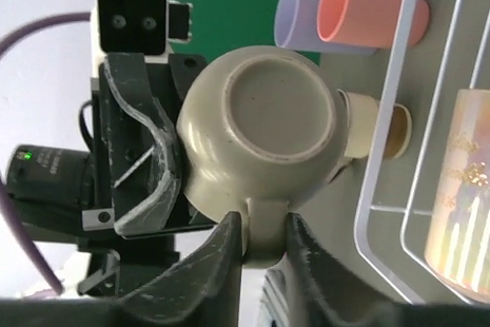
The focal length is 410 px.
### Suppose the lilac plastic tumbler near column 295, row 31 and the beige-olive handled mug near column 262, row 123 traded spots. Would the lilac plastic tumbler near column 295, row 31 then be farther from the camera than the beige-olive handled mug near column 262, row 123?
no

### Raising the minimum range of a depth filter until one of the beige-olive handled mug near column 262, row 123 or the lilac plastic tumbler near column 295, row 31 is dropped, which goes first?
the beige-olive handled mug

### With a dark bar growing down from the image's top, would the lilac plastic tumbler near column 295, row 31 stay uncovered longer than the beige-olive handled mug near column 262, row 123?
no

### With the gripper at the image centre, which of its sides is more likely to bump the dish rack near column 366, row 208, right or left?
right

